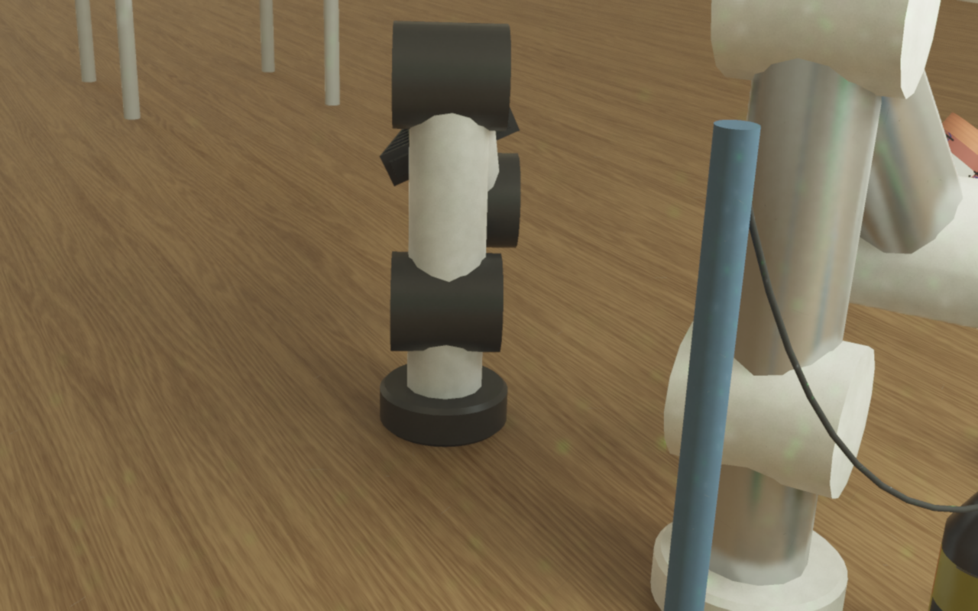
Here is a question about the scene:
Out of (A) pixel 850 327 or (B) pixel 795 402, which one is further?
(A) pixel 850 327

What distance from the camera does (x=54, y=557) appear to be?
0.808m

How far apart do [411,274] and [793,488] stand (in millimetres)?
363

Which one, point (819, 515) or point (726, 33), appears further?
point (819, 515)

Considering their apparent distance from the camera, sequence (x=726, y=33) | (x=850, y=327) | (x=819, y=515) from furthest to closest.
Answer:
(x=850, y=327), (x=819, y=515), (x=726, y=33)

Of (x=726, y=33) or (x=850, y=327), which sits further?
(x=850, y=327)

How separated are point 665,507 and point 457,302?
228 mm

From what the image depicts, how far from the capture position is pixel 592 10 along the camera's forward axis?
12.533 feet

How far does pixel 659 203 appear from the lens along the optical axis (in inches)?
66.66

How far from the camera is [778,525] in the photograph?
729 mm

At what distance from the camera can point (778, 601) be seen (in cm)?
72.8

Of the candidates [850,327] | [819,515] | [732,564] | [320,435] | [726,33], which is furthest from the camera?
[850,327]

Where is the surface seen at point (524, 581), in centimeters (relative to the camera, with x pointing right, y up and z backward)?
(2.4, -18.7, -80.0)

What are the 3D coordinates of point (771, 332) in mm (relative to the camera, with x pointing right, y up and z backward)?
(165, -16, -689)

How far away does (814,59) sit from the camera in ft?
2.091

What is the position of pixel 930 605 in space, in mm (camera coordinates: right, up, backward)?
(267, -182, -715)

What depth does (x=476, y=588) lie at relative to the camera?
31.12 inches

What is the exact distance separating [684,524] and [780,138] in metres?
0.255

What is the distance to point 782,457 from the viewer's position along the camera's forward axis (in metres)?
0.695

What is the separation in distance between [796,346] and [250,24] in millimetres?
2821

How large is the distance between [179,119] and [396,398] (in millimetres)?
1285

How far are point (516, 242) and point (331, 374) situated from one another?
22.0 centimetres

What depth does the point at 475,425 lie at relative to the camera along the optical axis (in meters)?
0.974
